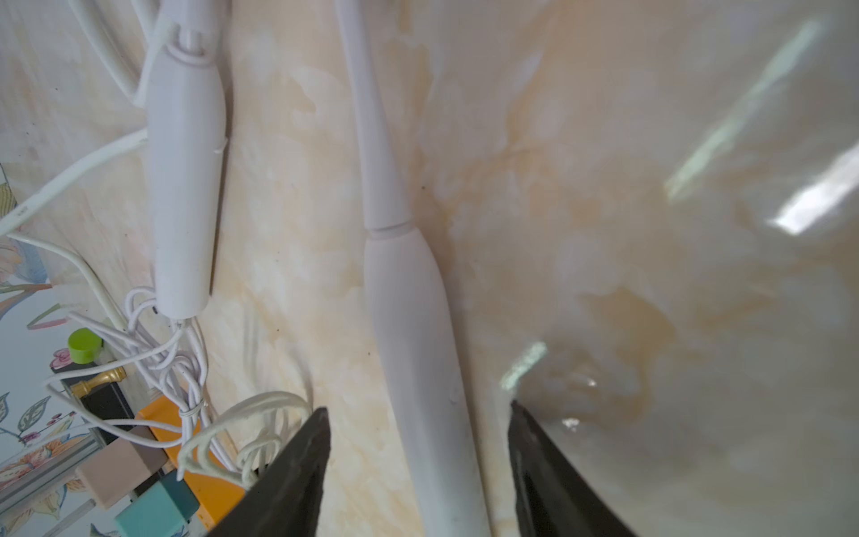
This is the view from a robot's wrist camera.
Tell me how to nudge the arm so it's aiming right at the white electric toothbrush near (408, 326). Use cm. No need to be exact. Left by 0 centimeters; up by 3 centimeters.
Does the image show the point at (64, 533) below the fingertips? Yes.
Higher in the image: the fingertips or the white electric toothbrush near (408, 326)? The white electric toothbrush near (408, 326).
